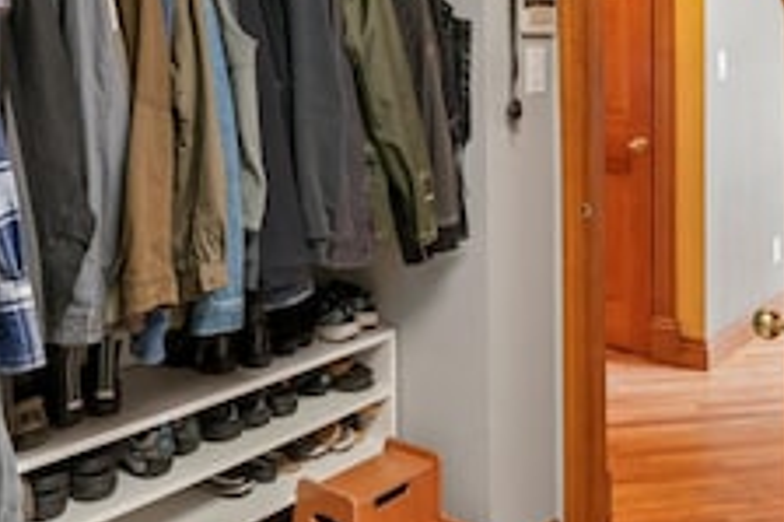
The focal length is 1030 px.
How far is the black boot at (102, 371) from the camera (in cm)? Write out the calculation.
Opposite edges: (102, 339), (104, 416)
Real size ≈ 15.2 cm
Apparent size = √((104 - 102)² + (416 - 339)²) = 77 px
Distance = focal length × real size / apparent size = 1030 × 15.2 / 77 = 203.3 cm
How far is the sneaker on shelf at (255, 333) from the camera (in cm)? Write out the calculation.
Opposite edges: (251, 299), (251, 368)
Real size ≈ 15.4 cm
Apparent size = 368 - 299 = 69 px
Distance = focal length × real size / apparent size = 1030 × 15.4 / 69 = 229.9 cm
